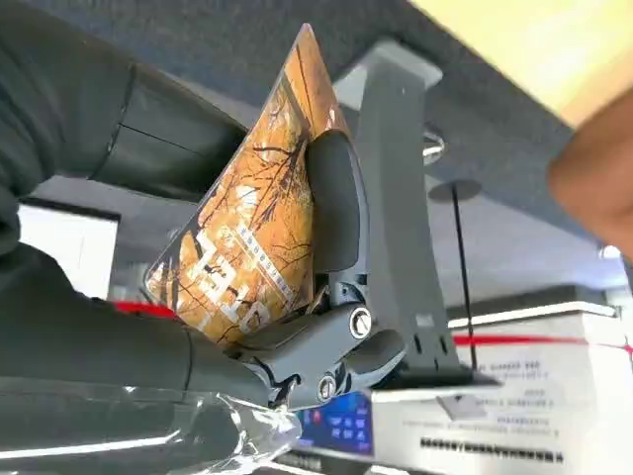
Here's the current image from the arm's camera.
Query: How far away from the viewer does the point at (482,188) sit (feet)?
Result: The point at (482,188) lies at roughly 8 feet from the camera.
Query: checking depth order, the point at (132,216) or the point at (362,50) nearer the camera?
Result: Measured from the camera, the closer of the point at (132,216) and the point at (362,50) is the point at (362,50).
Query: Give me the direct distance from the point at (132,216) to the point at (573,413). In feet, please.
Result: The point at (132,216) and the point at (573,413) are 15 feet apart.
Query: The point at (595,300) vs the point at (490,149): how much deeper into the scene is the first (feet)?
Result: The distance from the camera to the point at (595,300) exceeds that to the point at (490,149) by 9 feet.
